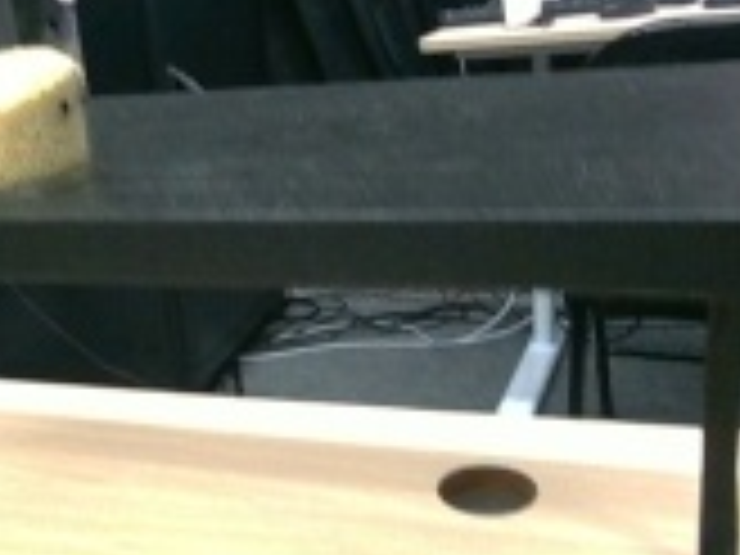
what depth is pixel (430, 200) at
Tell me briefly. The camera is 209mm from pixel (430, 200).
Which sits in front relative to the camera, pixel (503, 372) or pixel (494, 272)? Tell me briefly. Pixel (494, 272) sits closer.
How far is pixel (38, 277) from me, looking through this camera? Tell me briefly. The camera is 228mm from pixel (38, 277).
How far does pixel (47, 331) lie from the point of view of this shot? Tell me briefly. The camera is 1856mm from pixel (47, 331).
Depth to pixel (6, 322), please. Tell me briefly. The depth is 1837mm.
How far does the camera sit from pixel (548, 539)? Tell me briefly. Estimated at 471mm.
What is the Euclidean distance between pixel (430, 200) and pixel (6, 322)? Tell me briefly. Around 1784mm.
